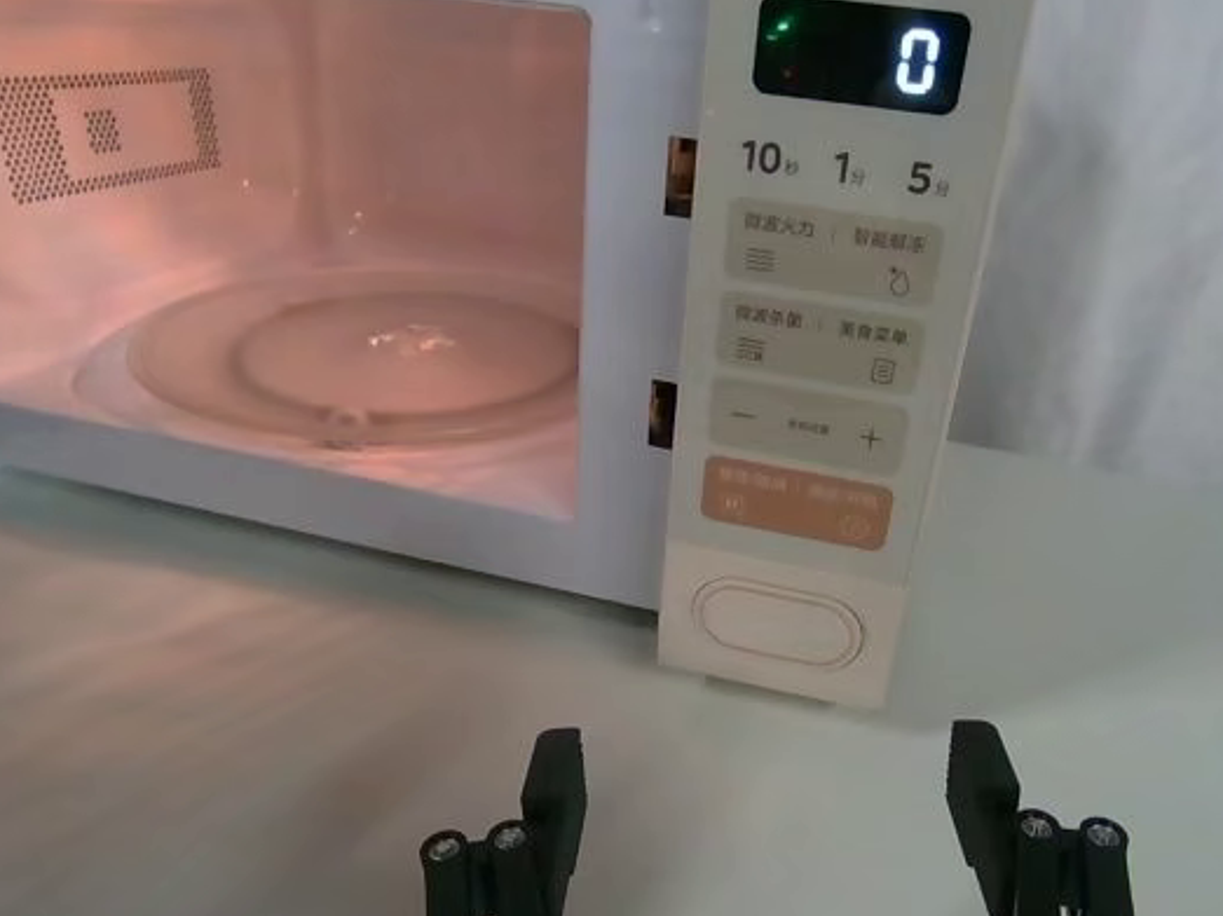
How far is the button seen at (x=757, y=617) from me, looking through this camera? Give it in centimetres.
About 31.0 centimetres
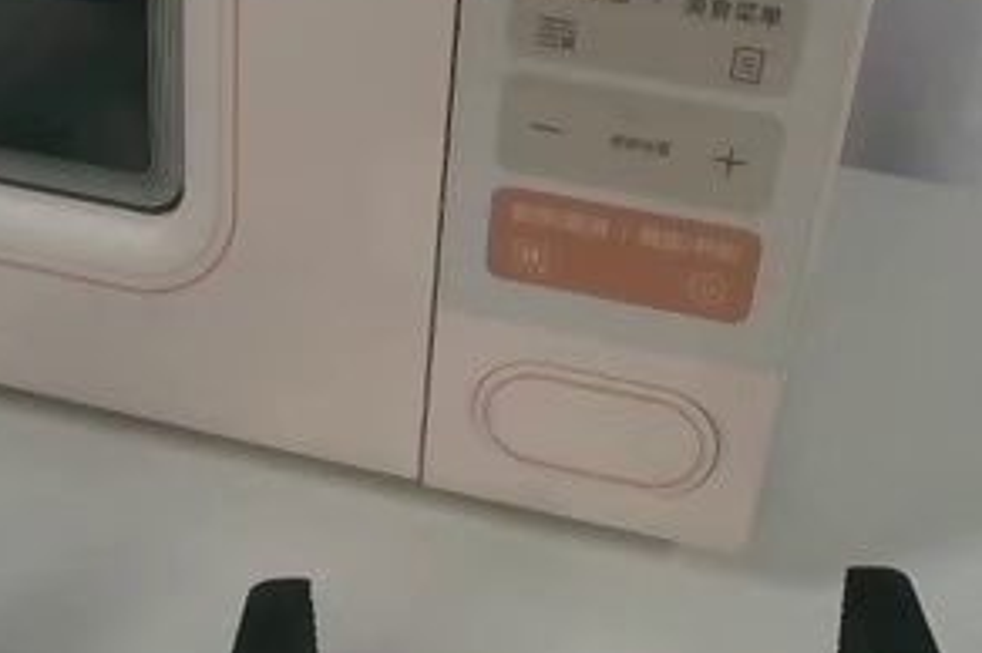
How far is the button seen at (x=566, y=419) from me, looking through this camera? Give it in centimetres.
About 31.0 centimetres
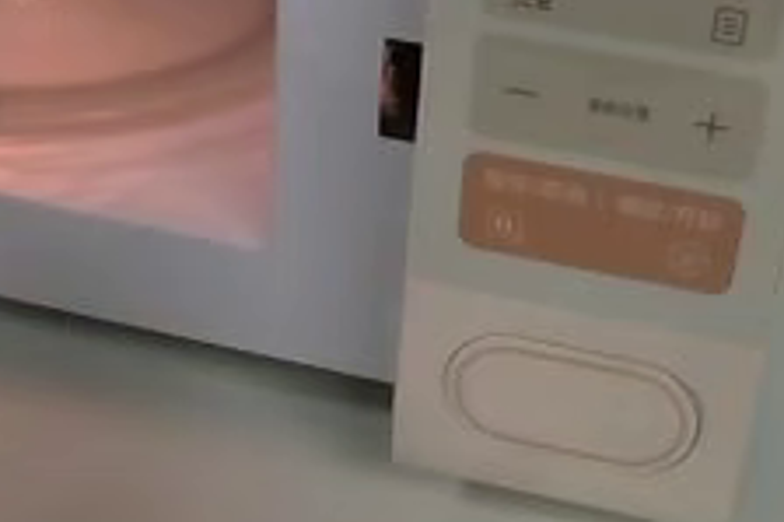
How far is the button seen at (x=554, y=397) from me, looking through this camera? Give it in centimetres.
About 31.0 centimetres
